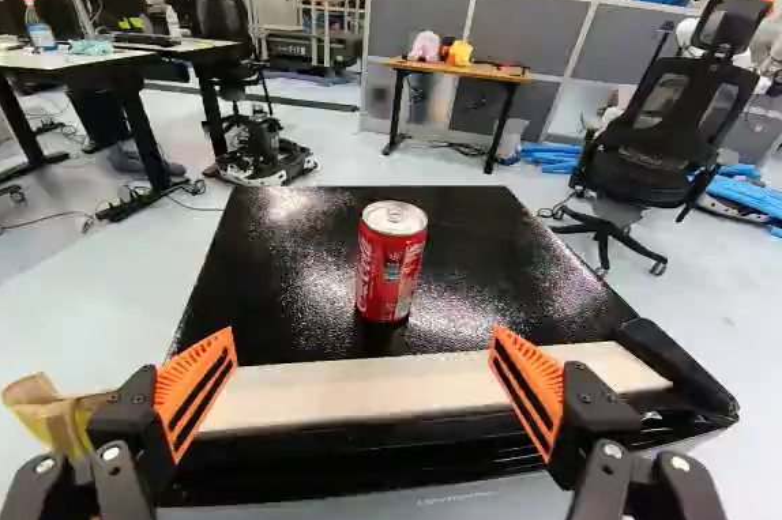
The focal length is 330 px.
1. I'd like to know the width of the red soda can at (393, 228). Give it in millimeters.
54 mm
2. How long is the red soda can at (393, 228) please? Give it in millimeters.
113 mm
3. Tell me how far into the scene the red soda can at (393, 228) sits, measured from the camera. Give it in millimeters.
260 mm
